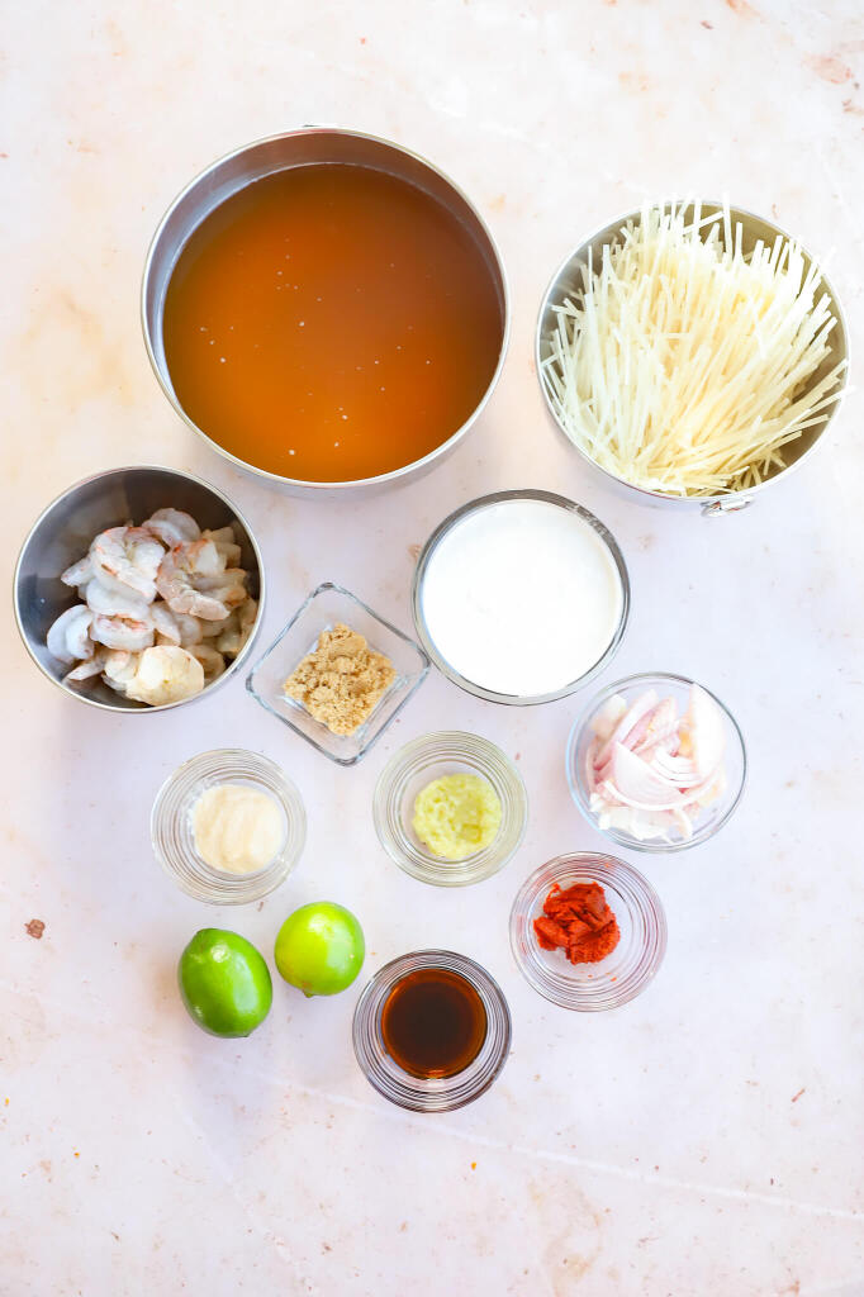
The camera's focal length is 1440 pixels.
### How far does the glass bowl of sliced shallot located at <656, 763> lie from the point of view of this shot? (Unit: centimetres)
78.2

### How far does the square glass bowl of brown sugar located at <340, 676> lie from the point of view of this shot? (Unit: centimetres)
78.2

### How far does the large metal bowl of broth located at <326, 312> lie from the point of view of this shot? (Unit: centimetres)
71.7

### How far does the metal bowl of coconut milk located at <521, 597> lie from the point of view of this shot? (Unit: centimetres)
76.1

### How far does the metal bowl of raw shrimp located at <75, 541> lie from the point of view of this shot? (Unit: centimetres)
77.0

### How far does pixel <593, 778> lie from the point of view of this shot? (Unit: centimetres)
80.5

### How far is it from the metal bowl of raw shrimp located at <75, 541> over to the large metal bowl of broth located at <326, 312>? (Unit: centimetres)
18.4

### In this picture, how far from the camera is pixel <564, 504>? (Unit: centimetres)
78.0

